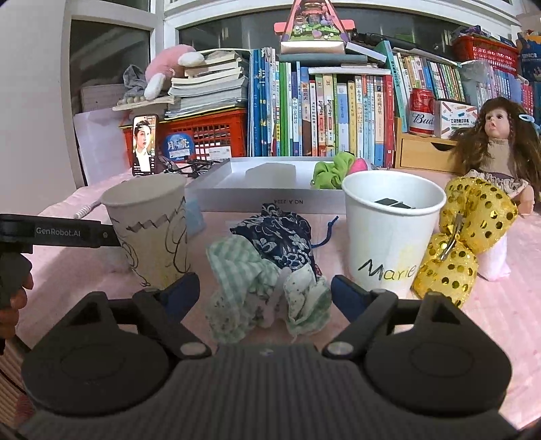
Between the dark blue floral pouch at (x=284, y=240) and the green scrunchie at (x=329, y=174), the more distant from the lens is the green scrunchie.
From the lens, the gold sequin bow at (x=467, y=243) is about 145 mm away.
distance from the surface at (x=210, y=141) to the green scrunchie at (x=329, y=174) is roughly 372 mm
Measured from the camera, the farther of the crumpled green-checked cloth at (x=250, y=287) and the scribbled cup at (x=148, y=231) is the scribbled cup.
From the lens, the surface at (x=415, y=106) is about 478 mm away.
The nearer to the camera, of the surface at (x=354, y=174) and the surface at (x=243, y=62), is the surface at (x=354, y=174).
The distance from the camera to the surface at (x=291, y=202) comes out to 326 mm.
